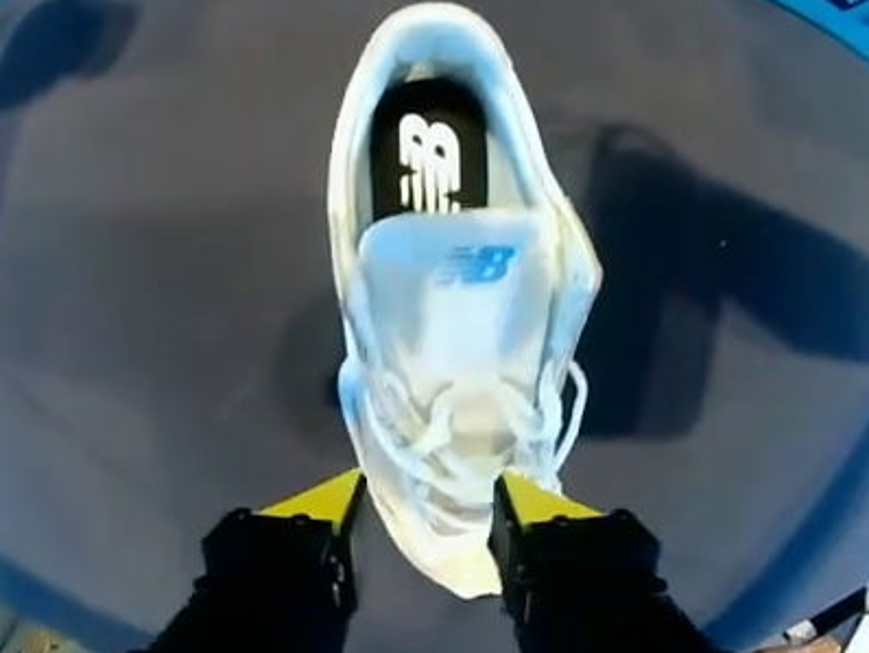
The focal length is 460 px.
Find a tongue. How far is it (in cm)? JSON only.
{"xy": [457, 282], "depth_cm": 14.8}
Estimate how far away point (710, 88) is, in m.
0.266
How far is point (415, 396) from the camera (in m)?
0.161
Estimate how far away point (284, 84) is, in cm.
24.9
